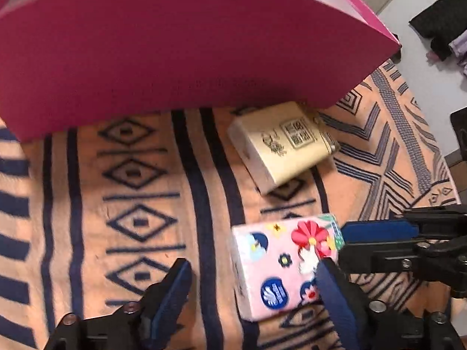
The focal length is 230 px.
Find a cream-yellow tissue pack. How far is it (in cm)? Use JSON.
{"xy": [284, 145], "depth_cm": 14.9}
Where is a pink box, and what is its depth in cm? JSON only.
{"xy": [179, 51], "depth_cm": 10.0}
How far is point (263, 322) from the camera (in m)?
0.128
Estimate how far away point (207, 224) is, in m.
0.140
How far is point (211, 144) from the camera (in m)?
0.156
